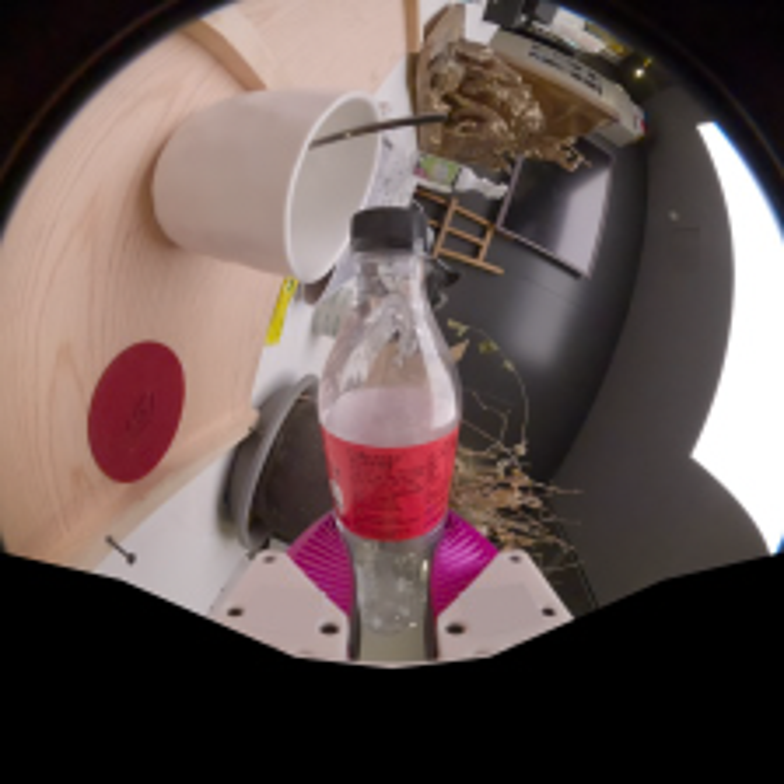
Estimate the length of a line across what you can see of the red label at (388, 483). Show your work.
Real size ≈ 4.2 cm
Endpoints: (330, 483), (449, 483)
Size in pixels = 449 - 330 = 119 px
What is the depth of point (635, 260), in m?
1.985
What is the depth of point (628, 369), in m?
2.089
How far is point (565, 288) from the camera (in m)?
2.147
